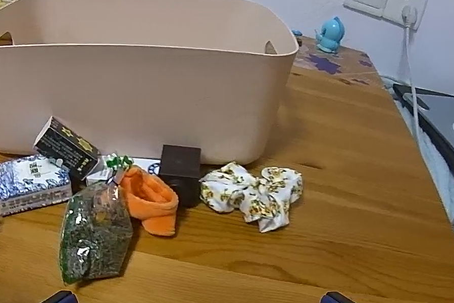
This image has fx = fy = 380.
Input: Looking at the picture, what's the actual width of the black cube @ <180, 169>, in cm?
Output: Around 3.2 cm.
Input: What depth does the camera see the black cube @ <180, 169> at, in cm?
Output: Around 29.0 cm.
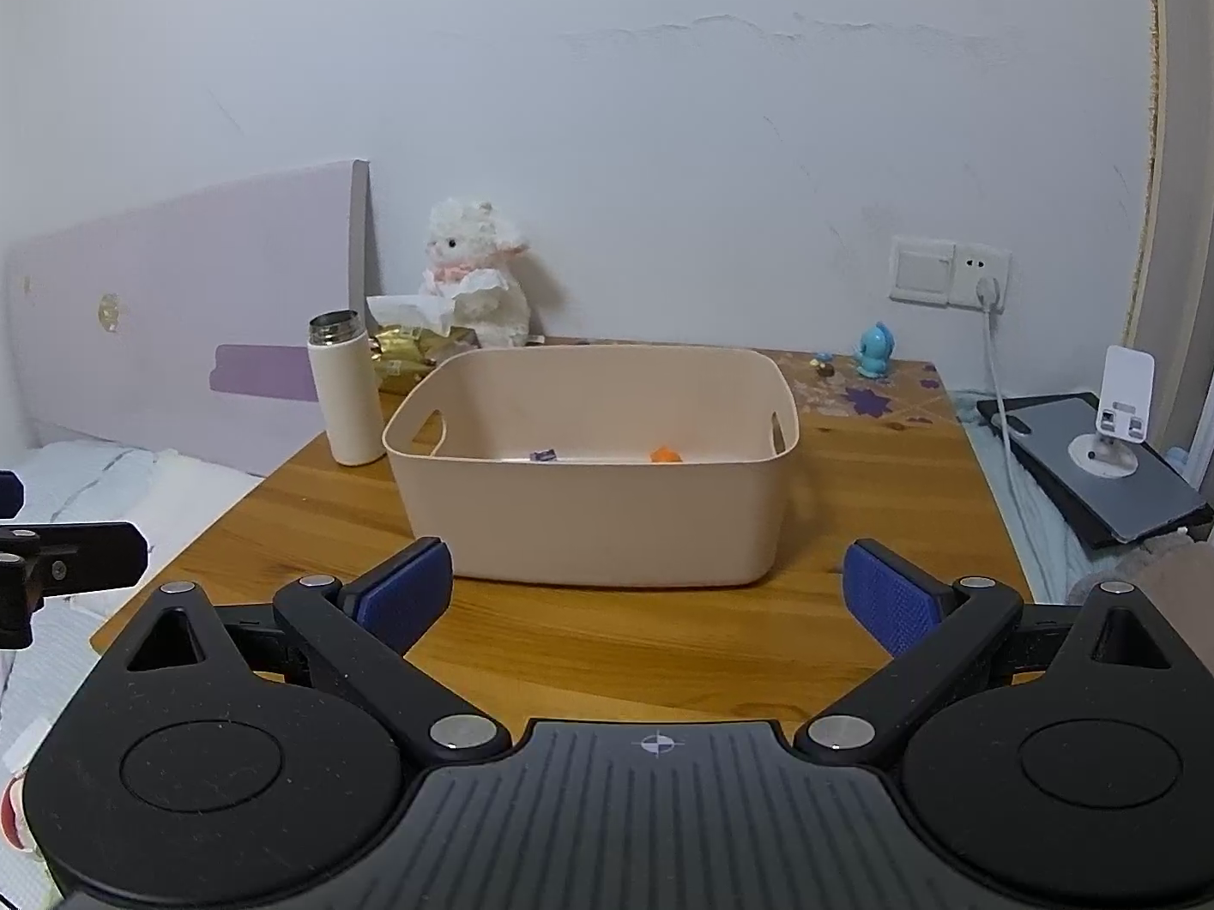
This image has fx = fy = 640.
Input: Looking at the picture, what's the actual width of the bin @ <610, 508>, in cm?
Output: Around 26.2 cm.
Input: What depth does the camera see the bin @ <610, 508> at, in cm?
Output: Around 40.7 cm.
